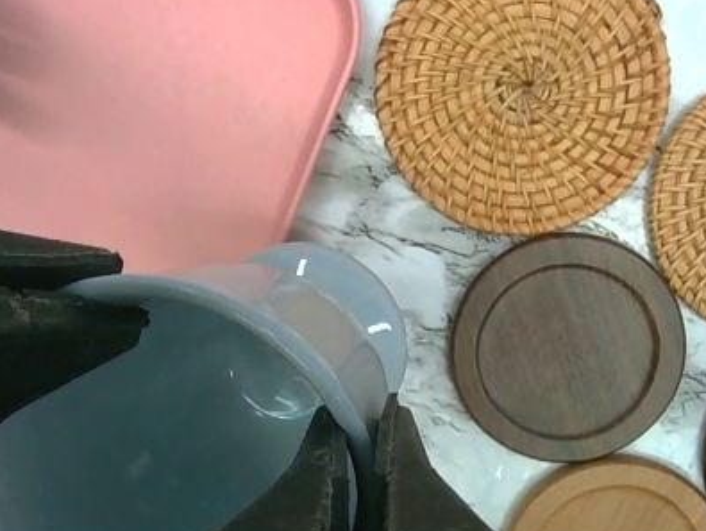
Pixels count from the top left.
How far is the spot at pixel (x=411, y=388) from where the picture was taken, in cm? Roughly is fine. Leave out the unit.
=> 28
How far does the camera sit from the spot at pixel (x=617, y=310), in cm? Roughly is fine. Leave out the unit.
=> 26
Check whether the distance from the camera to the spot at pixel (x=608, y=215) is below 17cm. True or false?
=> False
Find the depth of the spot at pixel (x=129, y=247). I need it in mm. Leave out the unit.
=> 286
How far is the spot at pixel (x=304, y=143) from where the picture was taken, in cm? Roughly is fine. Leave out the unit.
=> 27
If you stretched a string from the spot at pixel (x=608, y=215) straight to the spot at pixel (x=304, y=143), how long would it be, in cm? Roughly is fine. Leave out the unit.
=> 12
